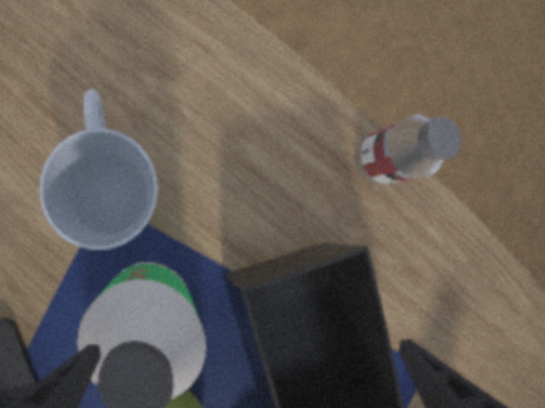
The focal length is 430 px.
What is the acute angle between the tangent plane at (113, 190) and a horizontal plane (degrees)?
0
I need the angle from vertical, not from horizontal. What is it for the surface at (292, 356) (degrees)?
90
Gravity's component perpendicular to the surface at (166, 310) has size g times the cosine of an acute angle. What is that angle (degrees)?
61
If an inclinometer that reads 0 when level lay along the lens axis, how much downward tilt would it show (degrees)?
75
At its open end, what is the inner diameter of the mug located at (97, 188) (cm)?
7.4
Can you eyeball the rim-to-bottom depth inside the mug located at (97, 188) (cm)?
6.0
